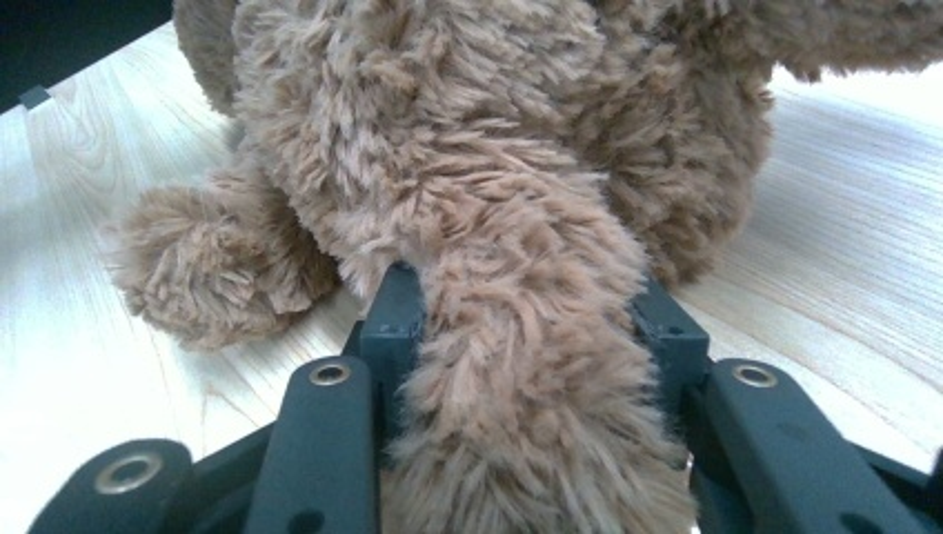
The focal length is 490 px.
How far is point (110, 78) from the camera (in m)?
0.399
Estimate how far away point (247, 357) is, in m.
0.169
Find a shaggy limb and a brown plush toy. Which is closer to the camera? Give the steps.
Shaggy limb: at (221, 268), depth ~ 13.0 cm
Brown plush toy: at (514, 143), depth ~ 8.4 cm
Compare the depths: 8.4 < 13.0
Closer: brown plush toy
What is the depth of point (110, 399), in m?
0.174
